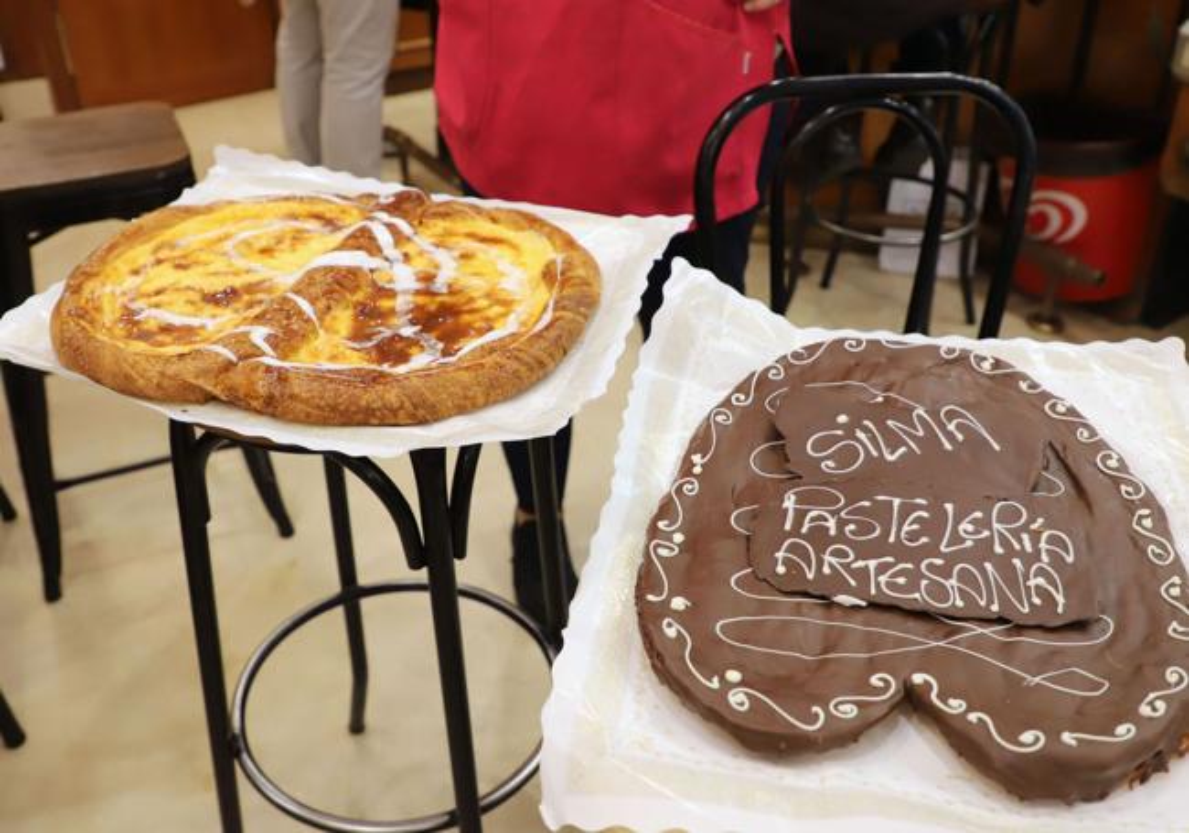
### Before I do anything, I need to know how wide the black chair backrest is. [metres] Number only.
0.32

### Work out how far the glazed pastry crust is from the camera's viewpoint. [metres] Number only.
1.47

### I need the length of the glazed pastry crust. [metres] Number only.
0.42

### Not the pixel distance, the real one: how far is the black chair backrest at (899, 107) from the golden baked pastry at (328, 308)? [metres] Number only.
0.63

### I'm curious how long the golden baked pastry is. [metres] Number only.
0.47

### Camera-wise, the golden baked pastry or the black chair backrest, which is closer?
golden baked pastry

